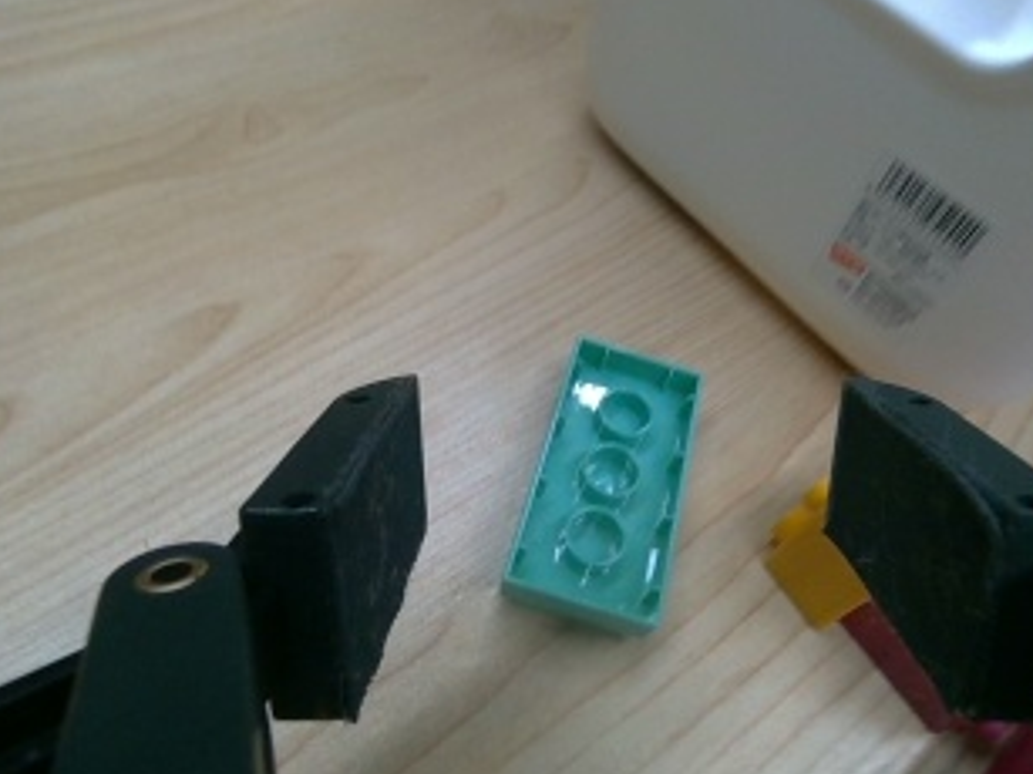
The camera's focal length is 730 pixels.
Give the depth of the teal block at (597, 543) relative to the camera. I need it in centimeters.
about 15.3 centimeters
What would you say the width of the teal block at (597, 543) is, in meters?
about 0.031 meters
